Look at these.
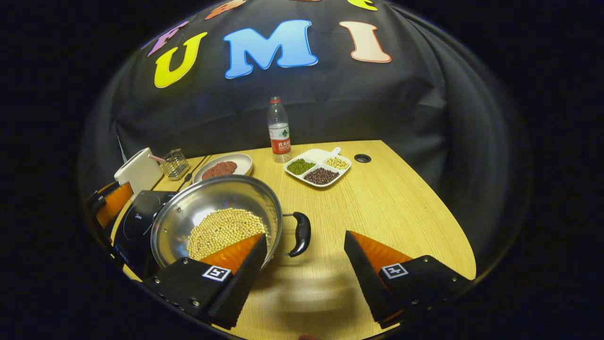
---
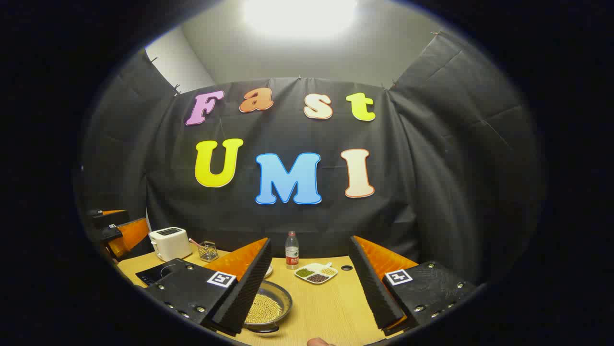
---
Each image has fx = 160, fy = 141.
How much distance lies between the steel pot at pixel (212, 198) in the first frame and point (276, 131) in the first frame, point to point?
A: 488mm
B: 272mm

B

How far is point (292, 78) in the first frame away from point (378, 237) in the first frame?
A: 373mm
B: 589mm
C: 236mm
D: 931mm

B

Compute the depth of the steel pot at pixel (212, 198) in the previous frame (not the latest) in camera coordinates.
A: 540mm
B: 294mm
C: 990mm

B

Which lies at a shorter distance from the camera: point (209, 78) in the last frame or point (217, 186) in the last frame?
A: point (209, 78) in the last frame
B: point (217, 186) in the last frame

B

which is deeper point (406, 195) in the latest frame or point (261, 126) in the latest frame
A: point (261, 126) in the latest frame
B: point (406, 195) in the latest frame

A

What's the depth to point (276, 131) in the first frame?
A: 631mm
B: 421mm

B

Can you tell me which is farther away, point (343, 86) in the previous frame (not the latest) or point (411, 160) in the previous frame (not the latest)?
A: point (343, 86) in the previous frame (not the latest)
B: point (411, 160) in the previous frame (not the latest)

B

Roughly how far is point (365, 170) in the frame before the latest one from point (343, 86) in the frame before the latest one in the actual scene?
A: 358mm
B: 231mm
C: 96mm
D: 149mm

A

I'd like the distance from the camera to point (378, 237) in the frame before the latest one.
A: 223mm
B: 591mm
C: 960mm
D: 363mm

A

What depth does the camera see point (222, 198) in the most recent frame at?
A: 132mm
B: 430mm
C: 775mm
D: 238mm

C

